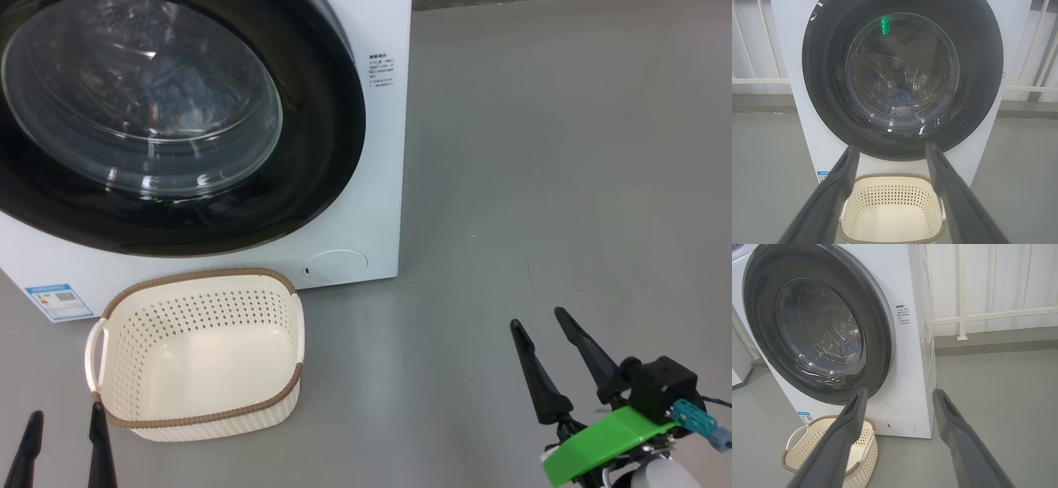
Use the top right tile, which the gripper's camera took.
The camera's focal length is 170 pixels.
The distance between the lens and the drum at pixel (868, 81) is 45.7 centimeters.
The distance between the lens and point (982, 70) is 37.5 centimeters.
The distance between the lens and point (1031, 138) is 101.2 centimeters.
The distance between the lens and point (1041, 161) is 81.6 centimeters.
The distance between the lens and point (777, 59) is 102.1 centimeters.
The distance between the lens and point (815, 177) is 68.6 centimeters.
